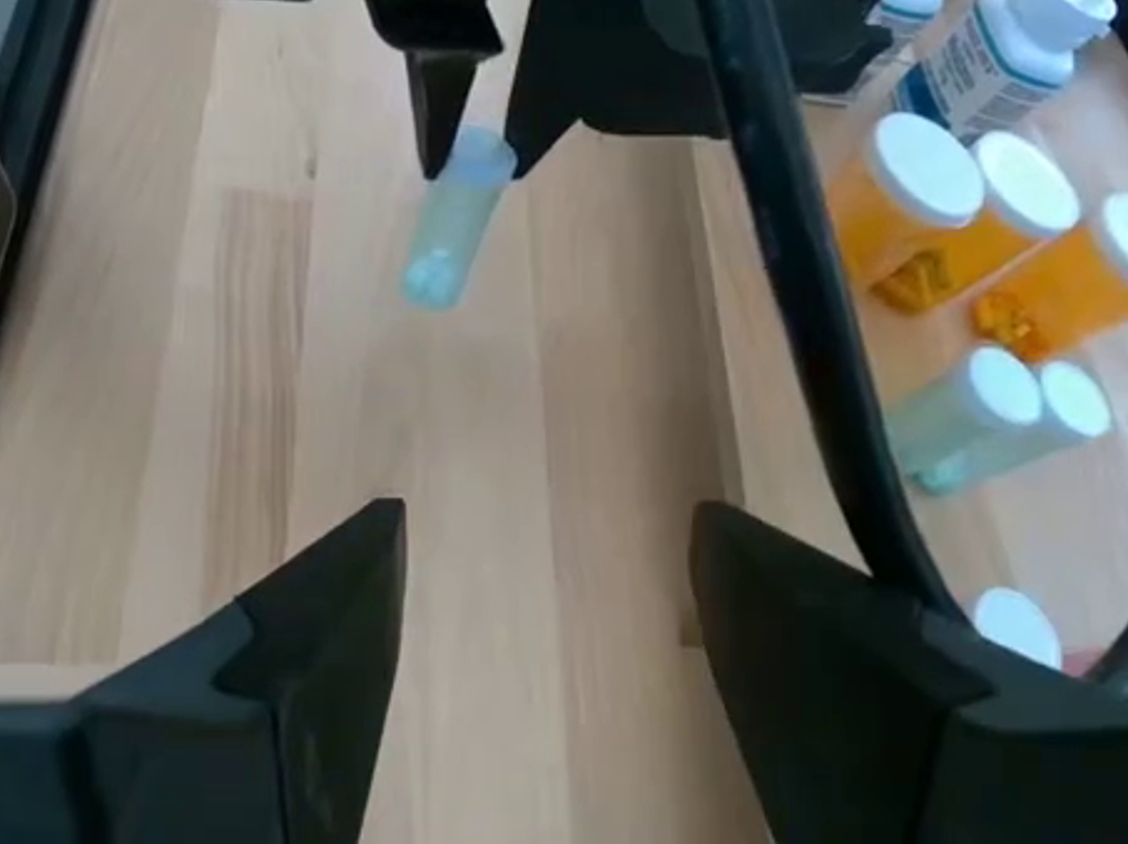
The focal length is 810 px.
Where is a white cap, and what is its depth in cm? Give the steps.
Position in the image: (917, 158)
Edge pixels: (872, 130), (977, 209)
Span in the image = √((977 − 872)² + (209 − 130)²) = 131 px
Physical span ≈ 4.5 cm
Distance from the camera = focal length × physical span / span in the image = 810 × 4.5 / 131 = 27.8 cm
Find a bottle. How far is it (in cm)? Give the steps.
Position in the image: (999, 68)
Edge pixels: (967, 16), (1051, 94)
Span in the image = √((1051 − 967)² + (94 − 16)²) = 115 px
Physical span ≈ 5.1 cm
Distance from the camera = focal length × physical span / span in the image = 810 × 5.1 / 115 = 35.9 cm
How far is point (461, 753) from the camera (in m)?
0.252
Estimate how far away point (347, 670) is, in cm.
7.5
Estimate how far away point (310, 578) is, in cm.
7.7
